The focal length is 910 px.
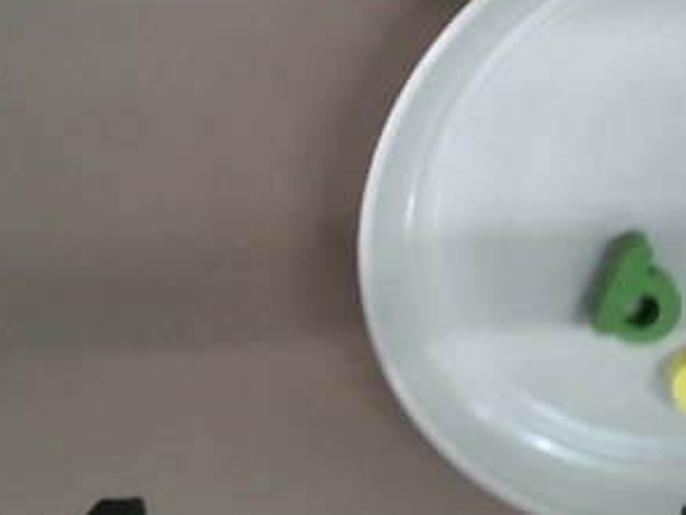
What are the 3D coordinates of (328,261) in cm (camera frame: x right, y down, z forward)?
(-0.3, 0.1, 27.2)

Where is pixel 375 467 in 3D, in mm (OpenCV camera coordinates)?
(12, 69, 305)

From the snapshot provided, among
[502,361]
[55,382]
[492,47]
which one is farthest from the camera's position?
[55,382]

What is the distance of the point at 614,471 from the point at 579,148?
10.8 cm

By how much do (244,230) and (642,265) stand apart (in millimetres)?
115

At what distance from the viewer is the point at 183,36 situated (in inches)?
9.66

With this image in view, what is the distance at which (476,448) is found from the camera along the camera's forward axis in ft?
0.900

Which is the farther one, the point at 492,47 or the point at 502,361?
the point at 502,361

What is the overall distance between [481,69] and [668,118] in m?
0.055

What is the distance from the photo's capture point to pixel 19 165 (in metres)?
0.268

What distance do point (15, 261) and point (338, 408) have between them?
106mm

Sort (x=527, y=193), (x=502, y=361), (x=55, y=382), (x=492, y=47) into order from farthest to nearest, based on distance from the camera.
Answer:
1. (x=55, y=382)
2. (x=502, y=361)
3. (x=527, y=193)
4. (x=492, y=47)

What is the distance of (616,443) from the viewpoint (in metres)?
0.282

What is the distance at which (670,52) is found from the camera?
227mm

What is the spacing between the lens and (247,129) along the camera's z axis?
0.838ft

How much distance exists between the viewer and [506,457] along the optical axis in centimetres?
27.8

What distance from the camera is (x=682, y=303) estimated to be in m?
0.260

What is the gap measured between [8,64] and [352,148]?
0.094 m

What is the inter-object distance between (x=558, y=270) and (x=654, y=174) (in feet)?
0.130

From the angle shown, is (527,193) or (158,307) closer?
(527,193)

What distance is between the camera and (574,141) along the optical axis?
0.241m

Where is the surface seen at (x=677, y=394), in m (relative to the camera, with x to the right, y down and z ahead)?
(0.103, 0.042, 0.269)

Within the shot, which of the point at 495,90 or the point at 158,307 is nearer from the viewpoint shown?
the point at 495,90
